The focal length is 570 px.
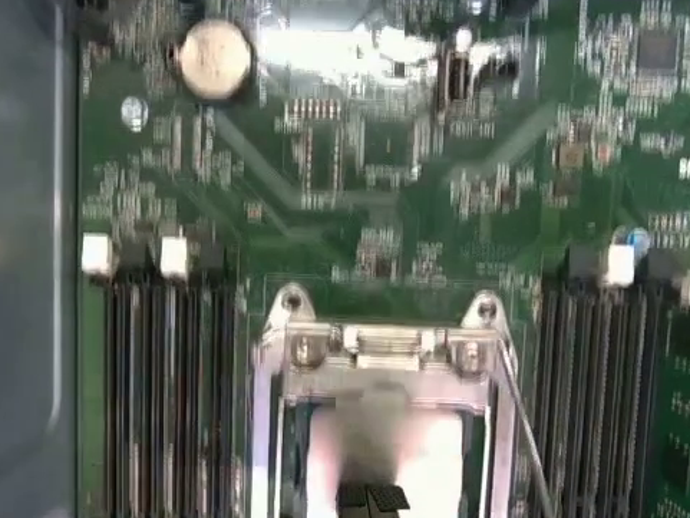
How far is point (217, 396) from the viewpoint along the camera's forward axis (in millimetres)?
163

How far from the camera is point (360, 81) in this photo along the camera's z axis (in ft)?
0.539

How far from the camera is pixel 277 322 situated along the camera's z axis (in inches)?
6.45

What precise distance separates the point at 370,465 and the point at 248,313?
0.056m

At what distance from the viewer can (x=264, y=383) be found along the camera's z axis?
0.163m

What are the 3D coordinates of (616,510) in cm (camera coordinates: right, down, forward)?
(8.0, 7.4, 16.4)

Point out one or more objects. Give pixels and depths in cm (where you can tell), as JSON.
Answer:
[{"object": "green memory module", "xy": [686, 442], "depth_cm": 14.6}, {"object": "thin wire lever", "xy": [525, 425]}, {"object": "cpu", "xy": [429, 461], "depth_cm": 15.8}]

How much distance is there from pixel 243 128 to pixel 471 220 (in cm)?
7.0

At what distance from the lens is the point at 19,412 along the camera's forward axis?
0.139 metres

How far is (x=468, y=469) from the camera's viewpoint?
16.2 centimetres

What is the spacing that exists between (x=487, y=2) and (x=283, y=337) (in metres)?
0.111

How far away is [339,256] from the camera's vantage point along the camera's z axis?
0.541 ft

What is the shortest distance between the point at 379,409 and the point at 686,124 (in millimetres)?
120

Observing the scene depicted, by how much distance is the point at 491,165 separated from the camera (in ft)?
0.541

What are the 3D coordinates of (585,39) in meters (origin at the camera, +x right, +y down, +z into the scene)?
(0.068, -0.062, 0.165)
